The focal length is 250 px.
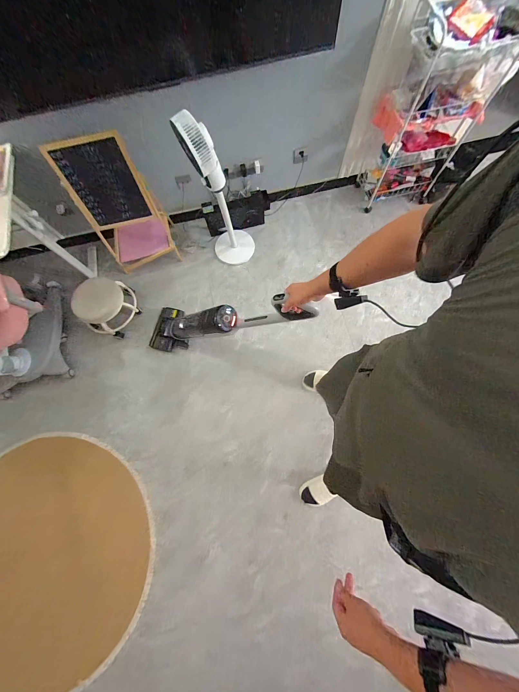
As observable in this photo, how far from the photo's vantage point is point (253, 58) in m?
1.03

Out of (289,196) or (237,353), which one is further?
(289,196)

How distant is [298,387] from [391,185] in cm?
155.8

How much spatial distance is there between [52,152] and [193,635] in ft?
8.40

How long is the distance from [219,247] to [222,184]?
578 mm

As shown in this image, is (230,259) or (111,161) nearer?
(111,161)

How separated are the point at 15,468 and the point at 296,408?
1953mm

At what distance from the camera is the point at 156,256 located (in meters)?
1.79

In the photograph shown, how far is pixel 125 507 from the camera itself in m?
2.00

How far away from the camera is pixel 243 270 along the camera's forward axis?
5.992 feet

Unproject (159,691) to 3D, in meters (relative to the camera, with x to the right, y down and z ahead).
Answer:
(-0.476, 1.654, 1.201)

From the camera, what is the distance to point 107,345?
5.973 feet

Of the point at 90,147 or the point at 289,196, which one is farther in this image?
the point at 289,196

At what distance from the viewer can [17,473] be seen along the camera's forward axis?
1.71m

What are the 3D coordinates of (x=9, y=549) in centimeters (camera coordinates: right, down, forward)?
(-150.7, 122.8, 151.4)

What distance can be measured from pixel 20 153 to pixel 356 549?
280.6 cm

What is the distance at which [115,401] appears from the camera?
1711 mm

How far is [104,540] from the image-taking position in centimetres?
181.4

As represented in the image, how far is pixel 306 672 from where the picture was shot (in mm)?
1229

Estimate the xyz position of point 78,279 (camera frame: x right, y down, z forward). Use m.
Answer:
(-1.430, -0.522, 1.983)

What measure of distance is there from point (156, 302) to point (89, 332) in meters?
0.50
